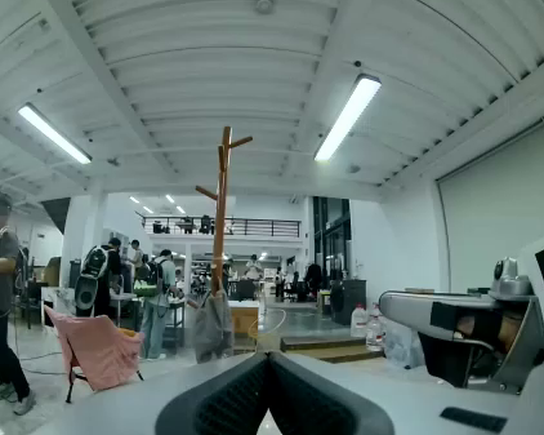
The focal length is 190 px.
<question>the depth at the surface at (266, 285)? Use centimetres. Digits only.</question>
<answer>483</answer>
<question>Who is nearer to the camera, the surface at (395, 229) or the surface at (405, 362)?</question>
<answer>surface at (405, 362)</answer>
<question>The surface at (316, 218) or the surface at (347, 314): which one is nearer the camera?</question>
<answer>surface at (347, 314)</answer>
